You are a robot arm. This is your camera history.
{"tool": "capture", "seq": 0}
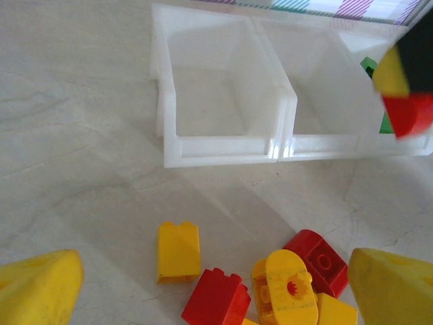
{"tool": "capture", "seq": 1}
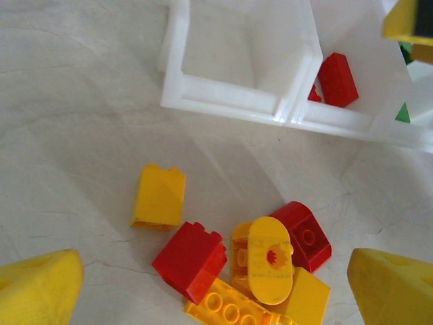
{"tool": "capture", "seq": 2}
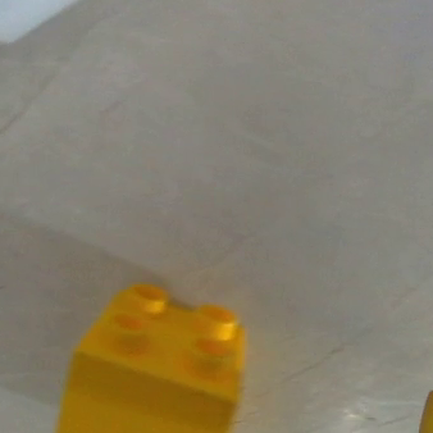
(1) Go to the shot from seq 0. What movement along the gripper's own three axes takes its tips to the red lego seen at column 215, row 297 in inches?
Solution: 0.1 inches right, 3.8 inches down and 2.3 inches forward in the gripper frame.
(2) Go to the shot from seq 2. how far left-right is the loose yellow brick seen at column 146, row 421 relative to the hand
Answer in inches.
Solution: Close to 0.4 inches left.
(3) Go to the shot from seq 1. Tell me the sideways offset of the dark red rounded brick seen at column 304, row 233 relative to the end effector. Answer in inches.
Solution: About 3.2 inches right, I think.
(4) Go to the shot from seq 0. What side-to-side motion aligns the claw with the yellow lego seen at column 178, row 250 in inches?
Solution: I'd say 1.0 inches left.
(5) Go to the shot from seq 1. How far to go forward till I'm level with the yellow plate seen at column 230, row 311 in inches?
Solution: 2.4 inches in the pointing direction.
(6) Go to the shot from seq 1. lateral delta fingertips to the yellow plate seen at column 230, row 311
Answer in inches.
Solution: Around 0.5 inches right.
